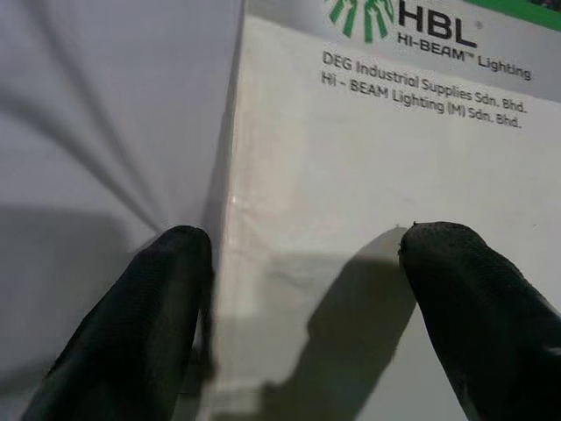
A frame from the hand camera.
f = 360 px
Q1. What distance is the white cover seen at (351, 220) from the camera at? Answer in a sentence.
A1. The camera is 0.104m from the white cover seen at (351, 220).

Q2. How far is the spot at pixel (159, 98) from the white cover seen at (351, 220)? Tell me briefly.
A2. ~0.065m

Q3. Looking at this photo, what's the depth of the spot at pixel (117, 48)? Tell me briefly.
A3. Approximately 0.098m.

